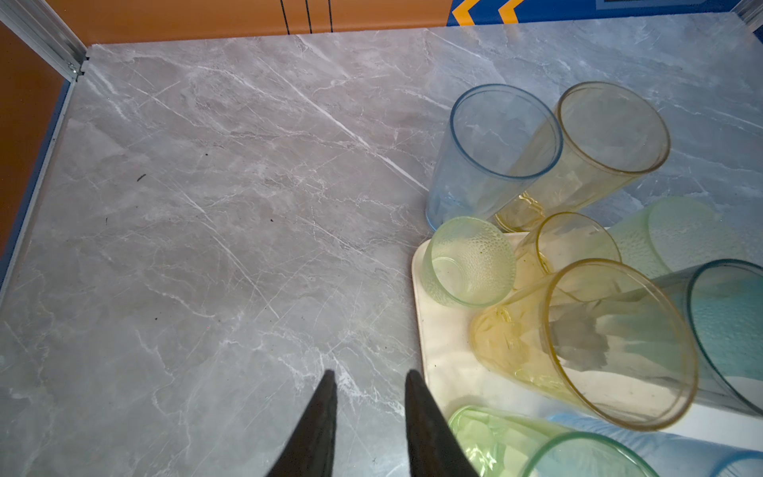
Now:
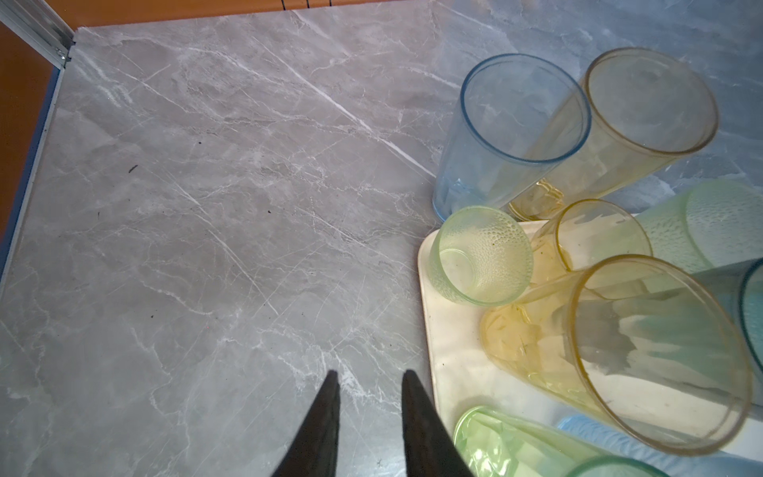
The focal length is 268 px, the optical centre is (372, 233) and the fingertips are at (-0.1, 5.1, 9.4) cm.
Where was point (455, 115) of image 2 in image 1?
[446, 135]
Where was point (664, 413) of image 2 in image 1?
[628, 400]
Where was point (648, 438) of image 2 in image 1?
[616, 419]
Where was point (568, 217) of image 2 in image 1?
[547, 228]
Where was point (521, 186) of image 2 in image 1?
[505, 199]
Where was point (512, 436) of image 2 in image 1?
[497, 424]
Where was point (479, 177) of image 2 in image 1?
[467, 190]
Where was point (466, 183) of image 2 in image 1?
[456, 196]
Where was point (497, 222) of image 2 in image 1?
[484, 232]
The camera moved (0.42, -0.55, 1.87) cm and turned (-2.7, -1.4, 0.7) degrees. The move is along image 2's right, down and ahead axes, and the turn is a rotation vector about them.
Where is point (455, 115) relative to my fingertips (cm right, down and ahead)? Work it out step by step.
In image 1: (446, 135)
Lens distortion: small
Without the rotation = (446, 135) rotated by (2.7, 1.4, -0.7) degrees = (453, 119)
Shift in y = 119 - 115 = 4 px, too small to triangulate
Estimated depth ≈ 18.2 cm
Right of the camera ≈ 5.7 cm
Down from the camera ≈ -7.5 cm
From the fingertips = (right, down, depth) - fingertips = (5.7, -7.5, 18.2) - (-0.1, 5.1, 9.4) = (5.8, -12.6, 8.8) cm
Between the fingers? no
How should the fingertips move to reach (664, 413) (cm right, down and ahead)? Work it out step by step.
In image 1: (628, 400)
Lens distortion: small
Without the rotation = (628, 400) rotated by (2.7, 1.4, -0.7) degrees = (635, 384)
Shift in x = 635 - 664 = -29 px
Pixels from centre = 635 - 372 = 263 px
Depth = (focal length * move right - pixels from centre * move ahead) / shift = (268 * 0.42 - 263 * 1.87) / (-29) = (112.56 - 491.81) / (-29) = -379.25 / (-29) = 13.1 cm
Right of the camera ≈ 14.3 cm
Down from the camera ≈ 8.2 cm
From the fingertips = (right, down, depth) - fingertips = (14.3, 8.2, 13.1) - (-0.1, 5.1, 9.4) = (14.4, 3.1, 3.7) cm
Between the fingers? no
